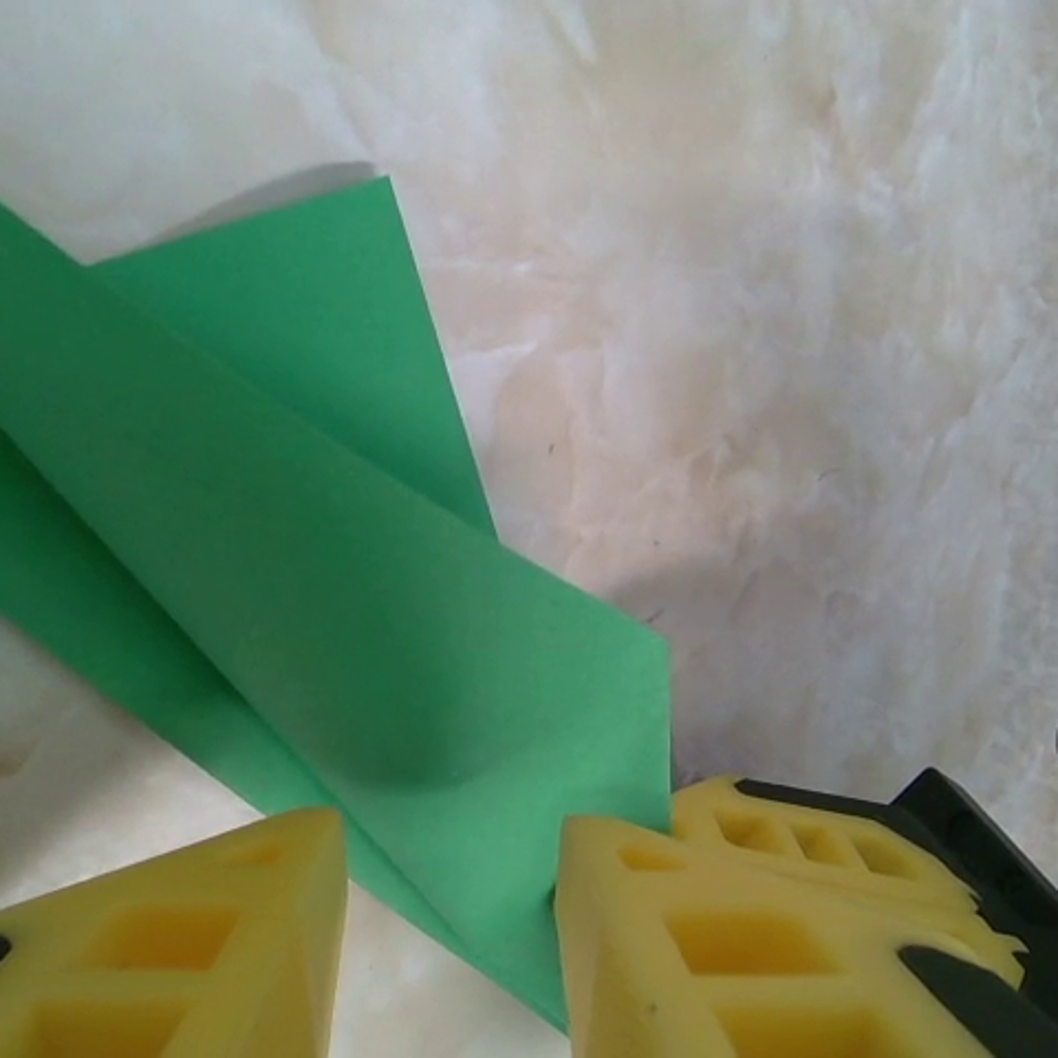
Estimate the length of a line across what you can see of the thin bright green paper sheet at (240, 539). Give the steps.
Actual size ~ 6.7 cm
Edges: (117, 699), (424, 302)
Apparent size = sqrt((424 - 117)**2 + (699 - 302)**2) = 502 px
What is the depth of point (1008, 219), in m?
0.27
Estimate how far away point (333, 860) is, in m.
0.09
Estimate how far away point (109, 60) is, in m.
0.09
